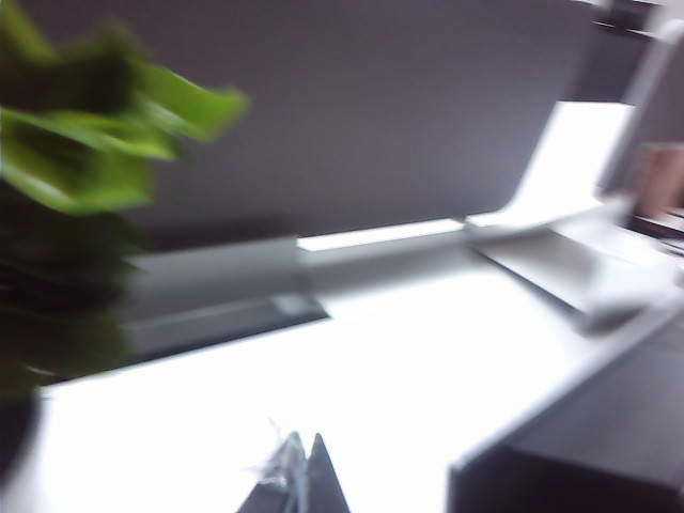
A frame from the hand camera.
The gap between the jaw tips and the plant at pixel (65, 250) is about 10 cm.
